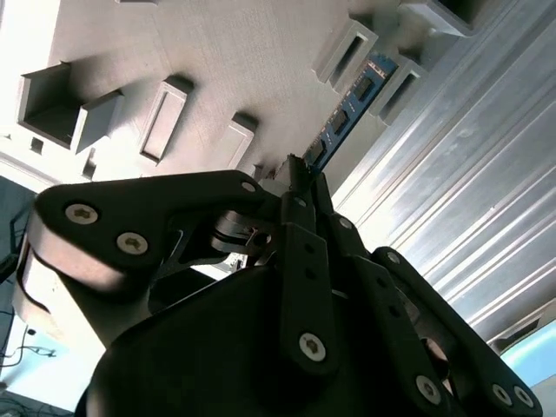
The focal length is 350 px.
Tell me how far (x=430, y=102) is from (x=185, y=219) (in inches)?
7.43

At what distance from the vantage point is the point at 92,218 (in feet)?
0.25

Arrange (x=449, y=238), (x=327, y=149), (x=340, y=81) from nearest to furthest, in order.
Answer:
1. (x=327, y=149)
2. (x=340, y=81)
3. (x=449, y=238)

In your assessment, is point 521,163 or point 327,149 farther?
point 521,163

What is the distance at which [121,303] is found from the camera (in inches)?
2.95

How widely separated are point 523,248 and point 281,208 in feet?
0.83

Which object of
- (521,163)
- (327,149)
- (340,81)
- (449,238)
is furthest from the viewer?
(449,238)

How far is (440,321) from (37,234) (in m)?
0.11

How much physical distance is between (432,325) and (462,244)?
0.660ft

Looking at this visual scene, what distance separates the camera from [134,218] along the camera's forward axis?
3.23 inches

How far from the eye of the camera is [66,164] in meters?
0.26

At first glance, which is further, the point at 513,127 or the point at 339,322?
the point at 513,127

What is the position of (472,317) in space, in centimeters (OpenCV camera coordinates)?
(18.2, 10.4, 31.8)

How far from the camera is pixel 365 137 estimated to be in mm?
230

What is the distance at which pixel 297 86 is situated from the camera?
21.5 centimetres

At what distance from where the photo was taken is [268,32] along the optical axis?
0.20 meters

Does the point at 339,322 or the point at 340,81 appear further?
the point at 340,81

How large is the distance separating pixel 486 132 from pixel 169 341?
24.1cm

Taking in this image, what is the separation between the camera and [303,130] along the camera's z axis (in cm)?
22.9

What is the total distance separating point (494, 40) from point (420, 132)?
65mm

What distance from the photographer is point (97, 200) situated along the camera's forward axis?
81 millimetres

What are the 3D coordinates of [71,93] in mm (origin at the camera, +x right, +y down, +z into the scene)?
(-135, -74, 224)

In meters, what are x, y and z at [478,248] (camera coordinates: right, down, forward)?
(0.164, 0.035, 0.278)
